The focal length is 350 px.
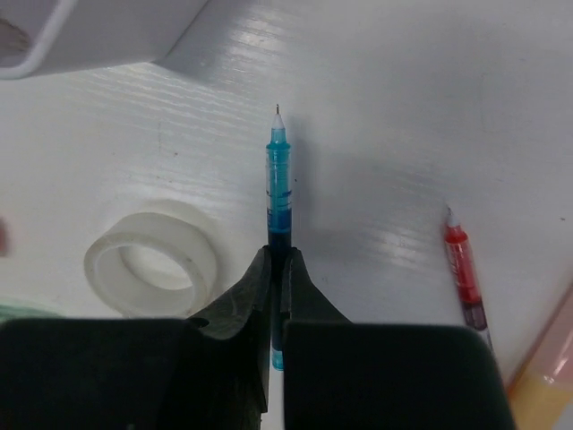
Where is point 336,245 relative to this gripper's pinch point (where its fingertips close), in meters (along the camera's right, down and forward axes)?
(0.025, -0.004, 0.012)

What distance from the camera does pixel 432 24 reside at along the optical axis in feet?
0.404

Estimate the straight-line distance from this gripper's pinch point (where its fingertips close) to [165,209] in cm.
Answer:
5.6

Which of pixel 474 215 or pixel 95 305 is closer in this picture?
pixel 474 215

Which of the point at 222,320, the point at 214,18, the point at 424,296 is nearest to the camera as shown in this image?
the point at 222,320

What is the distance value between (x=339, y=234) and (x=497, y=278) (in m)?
0.079

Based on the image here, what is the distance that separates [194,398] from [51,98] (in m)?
0.145

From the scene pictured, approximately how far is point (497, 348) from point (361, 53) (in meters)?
0.162

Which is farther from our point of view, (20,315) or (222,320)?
(20,315)

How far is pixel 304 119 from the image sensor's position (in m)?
0.138

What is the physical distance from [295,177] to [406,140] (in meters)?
0.047

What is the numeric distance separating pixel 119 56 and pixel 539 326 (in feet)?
0.700

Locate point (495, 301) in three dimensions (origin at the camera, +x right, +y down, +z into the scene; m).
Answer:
(0.098, 0.043, 0.170)

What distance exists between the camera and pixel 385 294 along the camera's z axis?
0.170 m

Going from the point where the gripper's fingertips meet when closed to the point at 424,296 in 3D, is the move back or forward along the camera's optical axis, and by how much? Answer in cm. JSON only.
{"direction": "forward", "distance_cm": 2.1}

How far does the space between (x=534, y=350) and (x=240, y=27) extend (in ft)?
0.664

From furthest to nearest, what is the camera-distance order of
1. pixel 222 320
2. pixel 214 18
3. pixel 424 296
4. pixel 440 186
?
pixel 424 296
pixel 440 186
pixel 214 18
pixel 222 320

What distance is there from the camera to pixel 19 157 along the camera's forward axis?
0.149m

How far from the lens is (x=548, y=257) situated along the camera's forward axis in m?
0.159

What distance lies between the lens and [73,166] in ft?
0.492

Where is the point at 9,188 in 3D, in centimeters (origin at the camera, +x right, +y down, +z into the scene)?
(-12.7, -1.1, 15.5)

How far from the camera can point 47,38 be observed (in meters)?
0.066

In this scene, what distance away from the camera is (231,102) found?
0.449 feet

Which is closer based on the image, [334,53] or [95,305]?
[334,53]

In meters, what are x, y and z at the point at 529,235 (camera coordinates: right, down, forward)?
(0.105, 0.010, 0.155)

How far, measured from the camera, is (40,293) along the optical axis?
7.04 inches

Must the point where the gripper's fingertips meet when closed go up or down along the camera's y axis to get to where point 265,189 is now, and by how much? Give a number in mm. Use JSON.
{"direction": "up", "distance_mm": 29}
